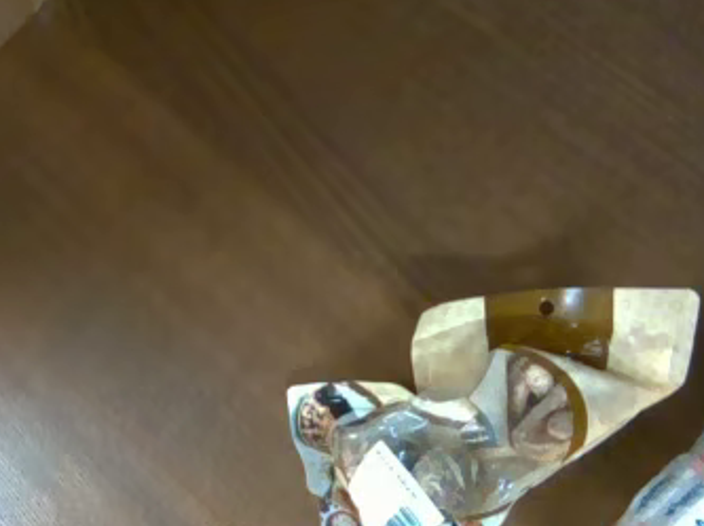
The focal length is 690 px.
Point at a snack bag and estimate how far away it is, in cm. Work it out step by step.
Pixel: (542, 362)
Edge pixels: (321, 513), (697, 301)
Apparent span = √((697 - 321)² + (513 - 301)²) = 432 px
True span ≈ 20.5 cm
Depth = focal length × true span / apparent span = 690 × 20.5 / 432 = 32.7 cm
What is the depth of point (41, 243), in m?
0.456
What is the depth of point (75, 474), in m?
0.424
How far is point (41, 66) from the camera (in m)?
0.481
